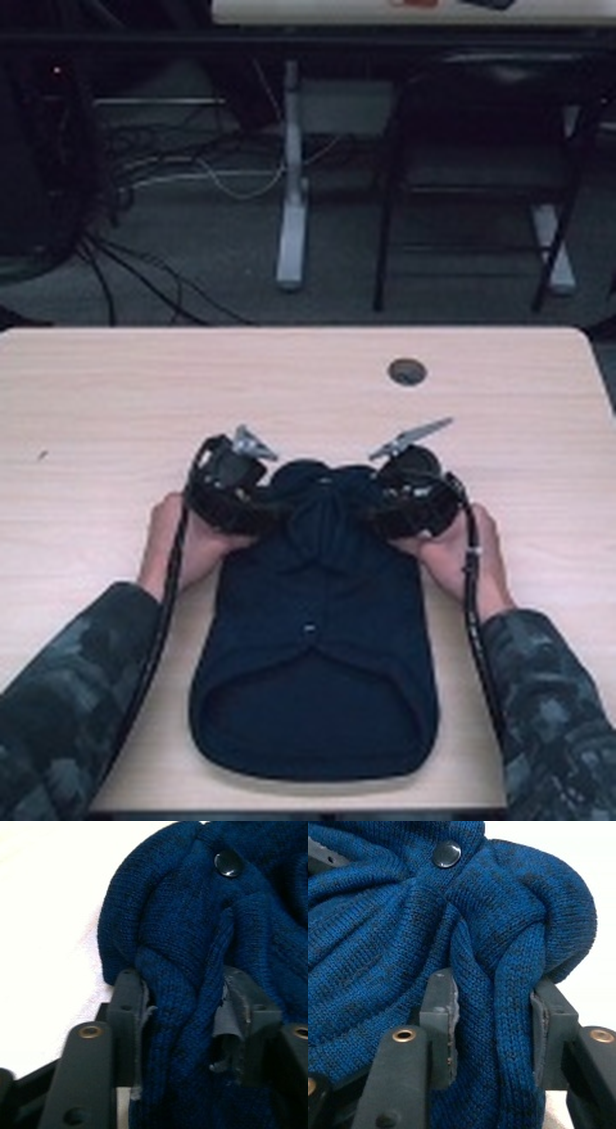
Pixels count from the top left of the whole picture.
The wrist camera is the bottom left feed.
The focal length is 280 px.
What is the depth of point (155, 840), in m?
0.093
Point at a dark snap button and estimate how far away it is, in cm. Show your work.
Pixel: (230, 864)
Edge pixels: (217, 853), (238, 874)
Apparent span = √((238 − 217)² + (874 − 853)²) = 30 px
Physical span ≈ 1.1 cm
Depth = focal length × physical span ÷ apparent span = 280 × 1.1 ÷ 30 = 10.3 cm
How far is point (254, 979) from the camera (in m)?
0.091
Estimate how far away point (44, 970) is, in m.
0.122
